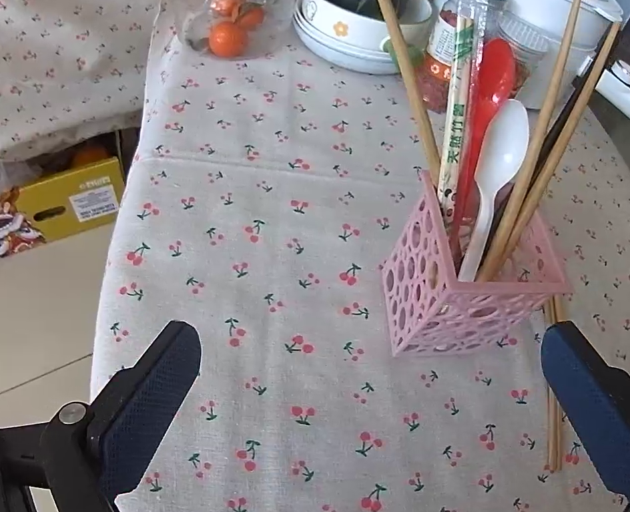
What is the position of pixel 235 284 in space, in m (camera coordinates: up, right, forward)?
(-0.019, -0.053, 0.273)

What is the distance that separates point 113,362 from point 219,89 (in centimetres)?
26.9

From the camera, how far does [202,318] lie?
0.840 ft

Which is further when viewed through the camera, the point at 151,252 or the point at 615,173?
the point at 615,173

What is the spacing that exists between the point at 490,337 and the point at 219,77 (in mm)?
343

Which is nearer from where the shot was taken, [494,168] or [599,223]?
[494,168]

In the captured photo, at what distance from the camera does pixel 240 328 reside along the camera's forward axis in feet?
0.846

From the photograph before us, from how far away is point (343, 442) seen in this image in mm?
227

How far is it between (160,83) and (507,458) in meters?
0.459

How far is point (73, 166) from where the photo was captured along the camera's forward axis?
539mm

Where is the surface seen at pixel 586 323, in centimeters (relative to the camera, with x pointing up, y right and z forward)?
(-6.6, 23.2, 29.7)

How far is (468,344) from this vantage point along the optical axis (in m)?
0.253

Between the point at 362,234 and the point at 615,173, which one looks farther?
the point at 615,173

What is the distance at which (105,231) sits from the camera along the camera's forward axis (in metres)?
0.618

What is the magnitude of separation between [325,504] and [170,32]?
0.493m

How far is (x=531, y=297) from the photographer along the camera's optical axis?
0.200 metres

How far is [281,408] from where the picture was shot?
0.768 ft

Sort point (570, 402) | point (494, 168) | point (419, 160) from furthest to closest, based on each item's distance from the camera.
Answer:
point (419, 160) > point (494, 168) > point (570, 402)

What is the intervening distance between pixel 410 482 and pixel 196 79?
0.389 meters

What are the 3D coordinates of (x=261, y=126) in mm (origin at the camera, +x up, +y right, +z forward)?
(115, -50, 354)

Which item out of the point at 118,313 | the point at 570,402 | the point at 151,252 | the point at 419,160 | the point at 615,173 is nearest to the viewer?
the point at 570,402

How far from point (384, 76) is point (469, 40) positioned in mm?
281

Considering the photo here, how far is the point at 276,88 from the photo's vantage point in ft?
1.263
